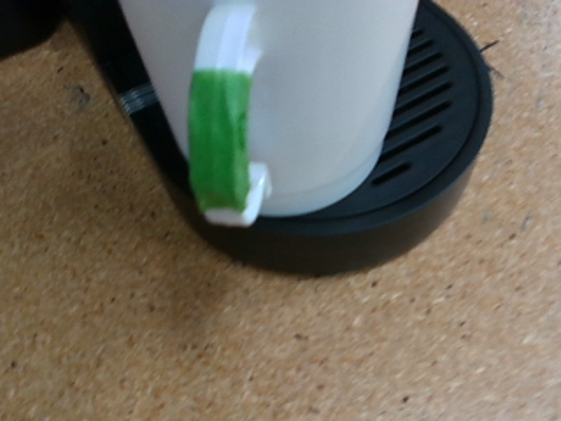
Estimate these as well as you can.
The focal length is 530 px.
How far does point column 242, row 346 lie from the point of view of this shot? Use meters. 0.168 meters.
Figure out the depth difference between point column 186, row 355 and the closer point column 281, row 16
Use meters. 0.070 meters.
In this photo, does point column 351, row 316 lie less than 0.3 meters from the point the shot was taken from? Yes.
distance camera point column 181, row 279
Use meters. 0.181 meters.
